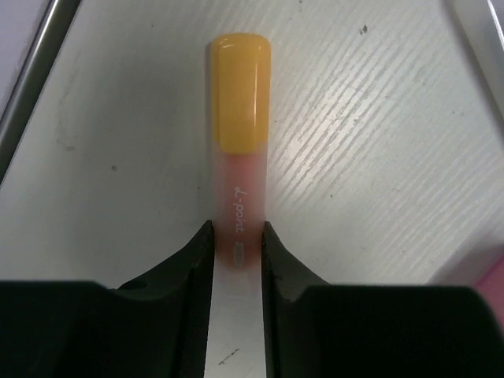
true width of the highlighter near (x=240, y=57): 0.9 in
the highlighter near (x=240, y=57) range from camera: 4.6 in
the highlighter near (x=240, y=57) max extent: 3.9 in
